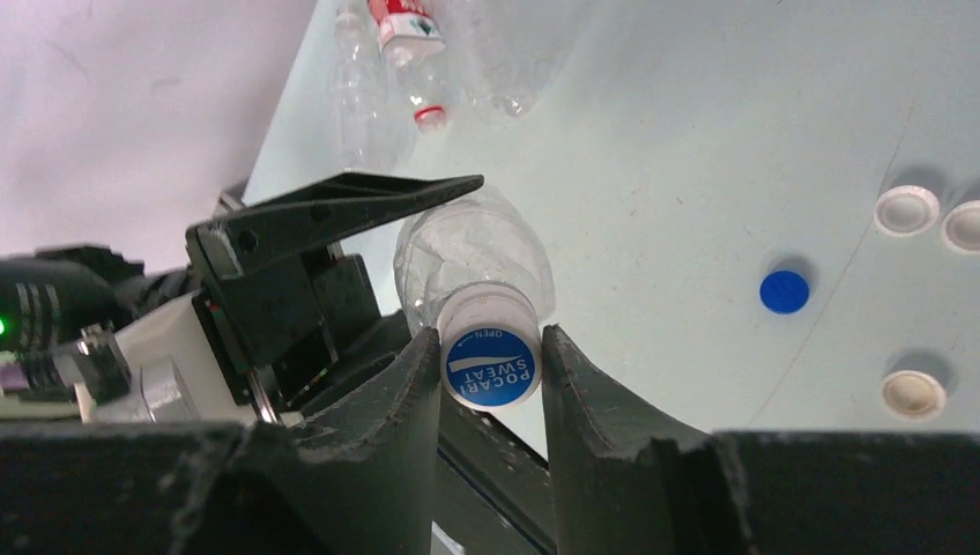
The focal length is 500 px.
For the fingers to line up with the blue cap at (x=784, y=289), the hand should shift 198 millimeters right.
Measured at the fingertips, my distance to the white bottle cap at (x=488, y=318) is 18 millimeters.
The forward offset of the blue cap at (x=784, y=289) from the gripper's fingertips along the gripper's axis is 127 millimeters.
